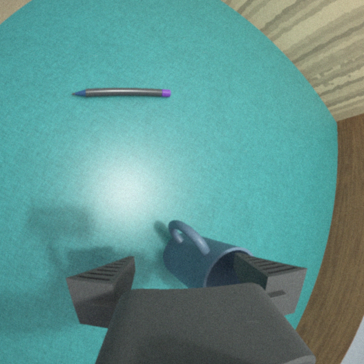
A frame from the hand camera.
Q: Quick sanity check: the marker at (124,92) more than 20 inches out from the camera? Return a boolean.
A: false
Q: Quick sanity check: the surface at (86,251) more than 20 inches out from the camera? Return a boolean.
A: false
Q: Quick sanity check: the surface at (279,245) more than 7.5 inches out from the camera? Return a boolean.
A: true
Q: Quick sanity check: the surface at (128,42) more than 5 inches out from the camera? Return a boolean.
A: true
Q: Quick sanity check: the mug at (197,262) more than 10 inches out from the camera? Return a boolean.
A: false
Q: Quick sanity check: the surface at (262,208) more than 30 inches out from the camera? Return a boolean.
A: false
